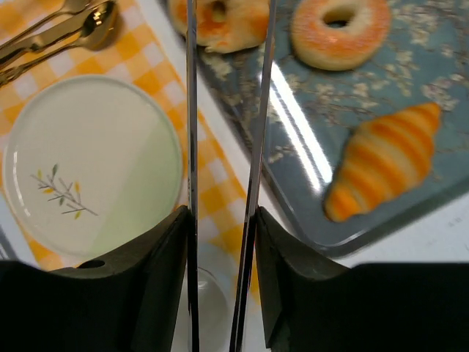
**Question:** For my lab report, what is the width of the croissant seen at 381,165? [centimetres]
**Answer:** approx. 8.0 cm

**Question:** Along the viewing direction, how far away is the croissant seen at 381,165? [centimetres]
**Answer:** approx. 27.1 cm

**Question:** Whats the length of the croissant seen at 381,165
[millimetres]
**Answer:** approx. 120 mm

